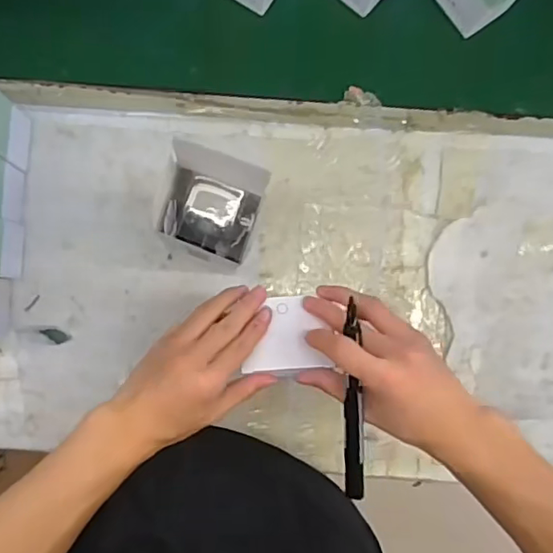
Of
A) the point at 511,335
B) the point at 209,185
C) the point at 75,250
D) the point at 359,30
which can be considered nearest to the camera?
the point at 209,185

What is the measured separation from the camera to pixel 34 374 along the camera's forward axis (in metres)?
0.62

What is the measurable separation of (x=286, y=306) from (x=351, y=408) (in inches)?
3.77

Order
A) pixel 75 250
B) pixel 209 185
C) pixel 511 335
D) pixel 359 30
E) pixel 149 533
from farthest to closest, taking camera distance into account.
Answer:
pixel 359 30, pixel 511 335, pixel 75 250, pixel 209 185, pixel 149 533

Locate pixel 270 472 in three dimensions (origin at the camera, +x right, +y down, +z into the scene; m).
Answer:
(-0.009, 0.164, 0.461)

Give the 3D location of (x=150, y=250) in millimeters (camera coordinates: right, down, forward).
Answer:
(-152, -30, 642)

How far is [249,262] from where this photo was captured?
657 mm

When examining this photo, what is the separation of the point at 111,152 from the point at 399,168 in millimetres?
341

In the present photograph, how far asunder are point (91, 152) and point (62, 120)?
2.00 inches

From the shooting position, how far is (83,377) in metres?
0.63

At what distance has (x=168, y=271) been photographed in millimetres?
644

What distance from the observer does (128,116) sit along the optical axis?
2.151ft

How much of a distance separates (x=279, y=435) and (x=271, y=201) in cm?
27.4

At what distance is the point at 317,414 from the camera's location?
0.65 metres

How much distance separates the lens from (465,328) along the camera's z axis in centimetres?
69.0

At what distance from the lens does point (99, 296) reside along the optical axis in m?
0.63

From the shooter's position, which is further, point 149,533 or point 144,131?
point 144,131

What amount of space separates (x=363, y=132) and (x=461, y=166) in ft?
0.40

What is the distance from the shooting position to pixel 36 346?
2.035ft

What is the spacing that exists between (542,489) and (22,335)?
53.2cm

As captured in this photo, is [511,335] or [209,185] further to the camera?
[511,335]

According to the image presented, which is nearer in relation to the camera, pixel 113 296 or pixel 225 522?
pixel 225 522

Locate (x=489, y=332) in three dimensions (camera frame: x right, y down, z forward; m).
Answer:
(0.244, 0.068, 0.694)
